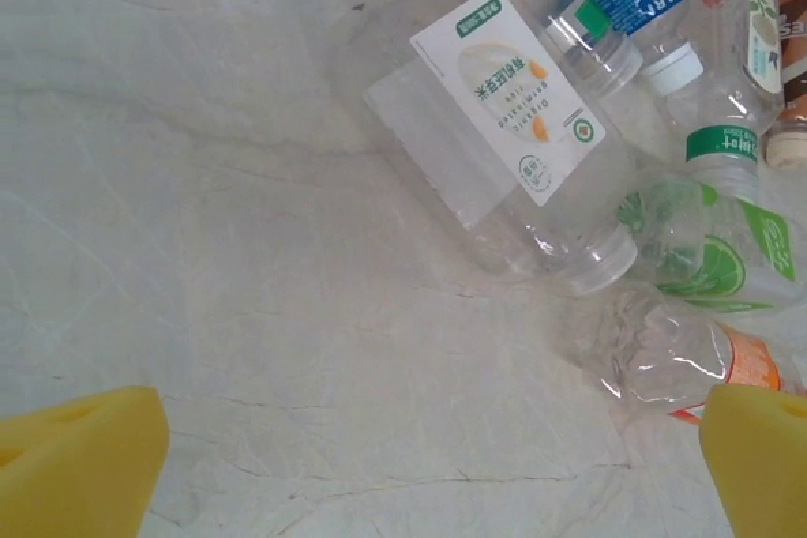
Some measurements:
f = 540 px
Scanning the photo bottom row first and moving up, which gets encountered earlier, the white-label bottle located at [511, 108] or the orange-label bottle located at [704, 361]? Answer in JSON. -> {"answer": "the orange-label bottle"}
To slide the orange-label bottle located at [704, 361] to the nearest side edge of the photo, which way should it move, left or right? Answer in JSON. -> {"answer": "right"}
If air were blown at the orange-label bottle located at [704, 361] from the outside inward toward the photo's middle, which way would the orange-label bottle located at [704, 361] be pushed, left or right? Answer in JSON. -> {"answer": "left"}
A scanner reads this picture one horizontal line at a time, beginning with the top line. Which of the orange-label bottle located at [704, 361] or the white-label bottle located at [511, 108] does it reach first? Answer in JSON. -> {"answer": "the white-label bottle"}
